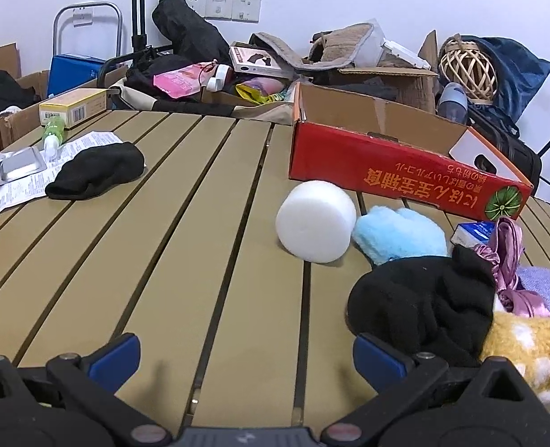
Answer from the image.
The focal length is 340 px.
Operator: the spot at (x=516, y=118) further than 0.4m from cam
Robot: yes
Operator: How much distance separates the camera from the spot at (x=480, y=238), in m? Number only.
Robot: 0.301
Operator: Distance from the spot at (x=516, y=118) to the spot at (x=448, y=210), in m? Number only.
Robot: 0.748
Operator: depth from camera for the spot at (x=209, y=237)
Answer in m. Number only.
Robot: 0.283
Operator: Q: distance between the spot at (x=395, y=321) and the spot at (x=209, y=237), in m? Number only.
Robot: 0.169
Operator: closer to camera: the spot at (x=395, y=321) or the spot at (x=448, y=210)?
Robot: spot at (x=395, y=321)
